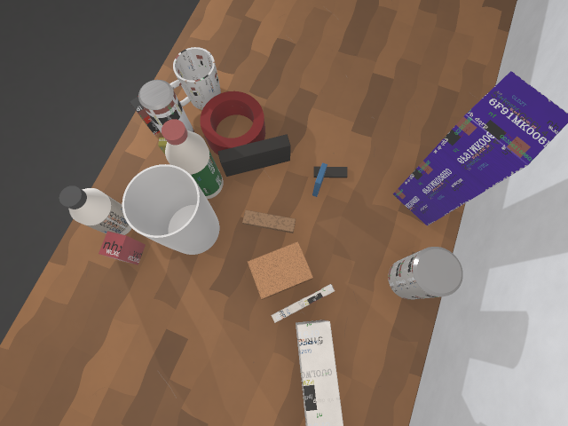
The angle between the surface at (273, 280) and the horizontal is 0 degrees.
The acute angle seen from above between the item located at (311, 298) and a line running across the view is 27 degrees.
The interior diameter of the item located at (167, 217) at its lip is 9.3 centimetres.
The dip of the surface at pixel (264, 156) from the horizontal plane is 89 degrees.
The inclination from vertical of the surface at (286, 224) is 90 degrees.
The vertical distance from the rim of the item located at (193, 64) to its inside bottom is 8.6 centimetres.
